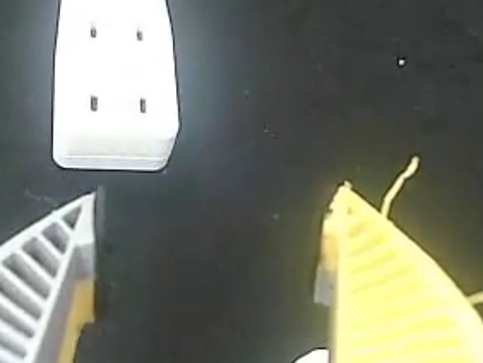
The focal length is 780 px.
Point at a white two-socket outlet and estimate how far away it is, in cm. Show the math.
Pixel: (117, 100)
Opposite edges: (55, 71), (173, 71)
Span in pixels = 173 − 55 = 118 px
Real span ≈ 3.0 cm
Depth = focal length × real span ÷ span in pixels = 780 × 3.0 ÷ 118 = 19.8 cm
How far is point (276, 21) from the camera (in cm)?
25.2
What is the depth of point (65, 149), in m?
0.188
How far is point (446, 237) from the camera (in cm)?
22.4
